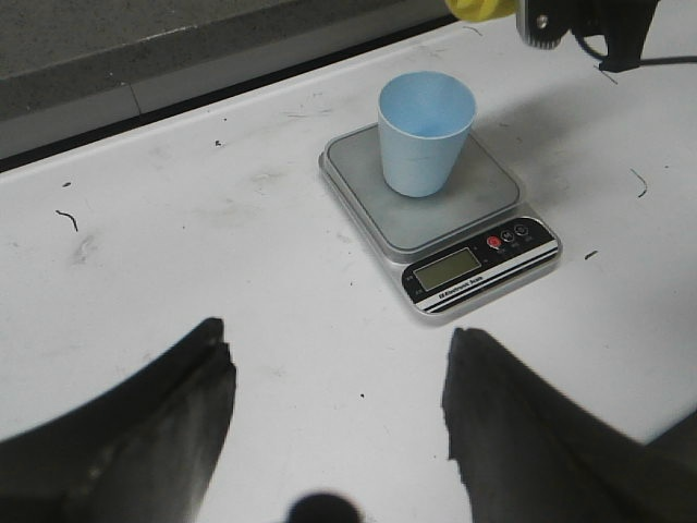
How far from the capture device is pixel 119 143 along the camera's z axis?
54.8cm

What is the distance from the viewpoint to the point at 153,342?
1.382ft

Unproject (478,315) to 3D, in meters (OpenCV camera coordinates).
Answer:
(0.105, 0.064, 0.436)

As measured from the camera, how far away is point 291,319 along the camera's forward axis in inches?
17.07

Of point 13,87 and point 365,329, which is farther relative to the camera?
point 13,87

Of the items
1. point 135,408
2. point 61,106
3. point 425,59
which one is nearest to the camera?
point 135,408

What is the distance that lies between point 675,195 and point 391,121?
29.2 cm

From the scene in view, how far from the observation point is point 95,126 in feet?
1.804

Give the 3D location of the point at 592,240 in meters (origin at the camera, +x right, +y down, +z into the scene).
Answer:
(0.219, 0.003, 0.483)

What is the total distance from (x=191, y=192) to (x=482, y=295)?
0.938ft

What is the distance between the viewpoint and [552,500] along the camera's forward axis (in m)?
0.074

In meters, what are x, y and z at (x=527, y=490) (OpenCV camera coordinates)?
(0.027, 0.038, 0.081)

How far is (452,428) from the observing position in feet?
0.371

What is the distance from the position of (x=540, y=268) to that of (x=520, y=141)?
0.170 meters

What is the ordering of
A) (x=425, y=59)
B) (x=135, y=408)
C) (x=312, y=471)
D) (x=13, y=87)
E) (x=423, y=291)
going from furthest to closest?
1. (x=425, y=59)
2. (x=13, y=87)
3. (x=423, y=291)
4. (x=312, y=471)
5. (x=135, y=408)

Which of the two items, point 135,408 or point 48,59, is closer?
point 135,408

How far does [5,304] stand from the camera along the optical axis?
1.443 feet

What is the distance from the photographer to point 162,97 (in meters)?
0.560

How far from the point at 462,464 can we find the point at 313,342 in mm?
320

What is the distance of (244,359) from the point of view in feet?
1.355

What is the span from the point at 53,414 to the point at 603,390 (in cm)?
40.3

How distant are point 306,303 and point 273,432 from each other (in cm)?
10.5
